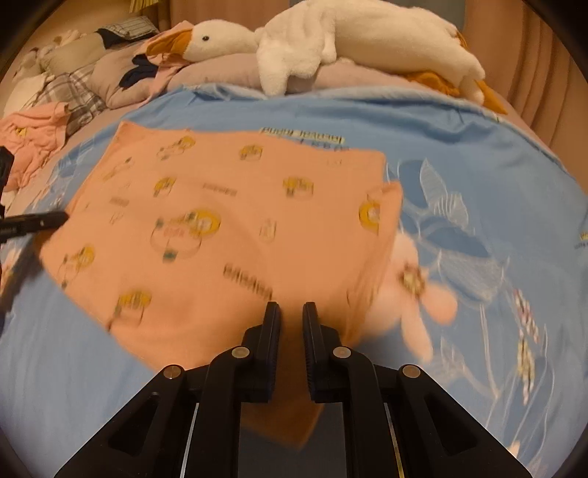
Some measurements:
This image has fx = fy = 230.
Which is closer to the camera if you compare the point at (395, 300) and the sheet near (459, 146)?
the point at (395, 300)

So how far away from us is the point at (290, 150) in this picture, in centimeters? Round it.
19 cm

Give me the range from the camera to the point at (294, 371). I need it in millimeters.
98 mm

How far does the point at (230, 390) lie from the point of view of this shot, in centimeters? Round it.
6 cm

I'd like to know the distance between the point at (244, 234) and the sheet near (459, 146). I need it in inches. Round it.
13 in

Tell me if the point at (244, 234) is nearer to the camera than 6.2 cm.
no

